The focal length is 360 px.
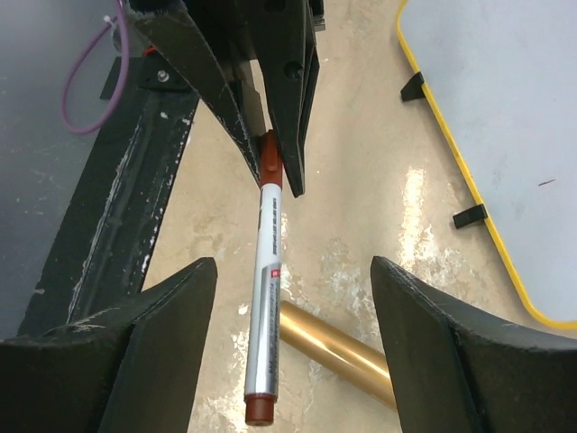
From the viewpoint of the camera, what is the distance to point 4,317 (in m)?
0.36

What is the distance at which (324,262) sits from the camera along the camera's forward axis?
1.095 ft

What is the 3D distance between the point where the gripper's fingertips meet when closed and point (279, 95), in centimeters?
7.4

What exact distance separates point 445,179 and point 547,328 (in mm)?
153

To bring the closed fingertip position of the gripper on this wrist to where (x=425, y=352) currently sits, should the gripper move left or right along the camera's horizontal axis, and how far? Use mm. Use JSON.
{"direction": "right", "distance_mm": 33}

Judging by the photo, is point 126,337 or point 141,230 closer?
point 126,337

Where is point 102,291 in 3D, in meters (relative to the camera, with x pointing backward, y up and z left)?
(-0.353, -0.070, 0.194)

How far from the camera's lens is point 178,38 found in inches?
4.91

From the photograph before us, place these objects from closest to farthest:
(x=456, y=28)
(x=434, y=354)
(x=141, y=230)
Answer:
(x=434, y=354), (x=456, y=28), (x=141, y=230)

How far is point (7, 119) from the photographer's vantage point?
445 mm

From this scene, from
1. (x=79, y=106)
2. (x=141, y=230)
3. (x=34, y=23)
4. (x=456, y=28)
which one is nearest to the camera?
(x=456, y=28)

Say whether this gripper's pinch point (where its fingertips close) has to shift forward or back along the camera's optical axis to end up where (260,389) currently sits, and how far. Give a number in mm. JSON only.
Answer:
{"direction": "back", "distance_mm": 41}

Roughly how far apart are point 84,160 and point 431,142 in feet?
1.26

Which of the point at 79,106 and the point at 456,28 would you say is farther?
the point at 79,106

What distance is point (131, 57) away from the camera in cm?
45.0

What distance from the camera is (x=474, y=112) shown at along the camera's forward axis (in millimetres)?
310

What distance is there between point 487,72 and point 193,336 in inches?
12.44

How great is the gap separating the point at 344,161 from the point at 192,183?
0.17 metres

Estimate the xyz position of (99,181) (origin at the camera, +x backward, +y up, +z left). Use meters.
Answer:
(-0.393, 0.045, 0.219)

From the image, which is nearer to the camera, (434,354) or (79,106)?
(434,354)

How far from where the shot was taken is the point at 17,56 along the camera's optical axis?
0.48m

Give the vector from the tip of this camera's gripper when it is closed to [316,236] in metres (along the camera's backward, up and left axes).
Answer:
(-0.194, 0.004, -0.022)

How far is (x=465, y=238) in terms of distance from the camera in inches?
12.67

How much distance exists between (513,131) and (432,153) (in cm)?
8.2

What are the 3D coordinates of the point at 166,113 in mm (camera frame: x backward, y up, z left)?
(-415, 128, 152)

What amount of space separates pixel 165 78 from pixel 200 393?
348 millimetres

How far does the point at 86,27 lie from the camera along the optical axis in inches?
18.94
